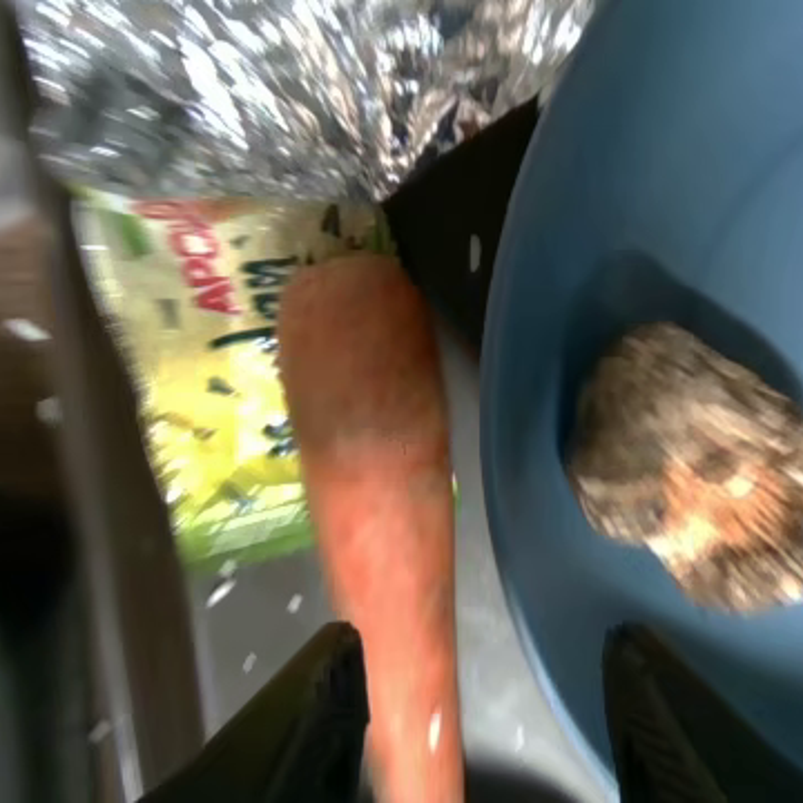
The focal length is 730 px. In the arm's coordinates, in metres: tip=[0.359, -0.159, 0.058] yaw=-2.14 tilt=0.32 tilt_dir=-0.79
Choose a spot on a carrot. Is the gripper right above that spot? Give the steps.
Carrot: pixel (362, 382)
Where the gripper would land: (463, 549)
Error right in the image ≈ -0.017 m
Error up in the image ≈ 0.033 m
Image right, in the arm's axes = (cos(yaw), sin(yaw)) = (cos(-2.14), sin(-2.14)) = (-0.539, -0.842)
Image up, in the arm's axes = (-sin(yaw), cos(yaw)) = (0.842, -0.539)
Move = error right · image right + error up · image up = -0.017 · (-0.539, -0.842) + 0.033 · (0.842, -0.539) = (0.037, -0.003) m
Goal = tip + move = (0.359, -0.159) + (0.037, -0.003) = (0.396, -0.162) m
Length of the move = √(0.037² + (-0.003)²) = 0.037 m
Lined up (within 0.02 m)? 0.037 ≥ 0.02, so no
